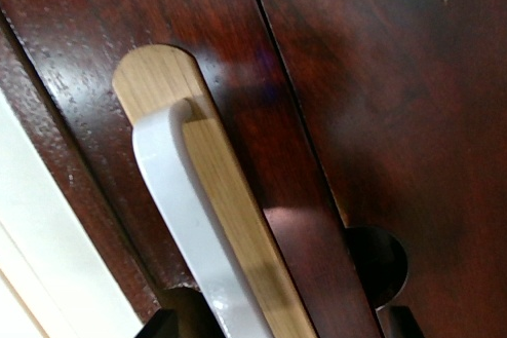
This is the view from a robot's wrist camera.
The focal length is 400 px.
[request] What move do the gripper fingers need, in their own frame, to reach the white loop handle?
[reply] 1.9 cm left, 3.1 cm up and 3.4 cm back
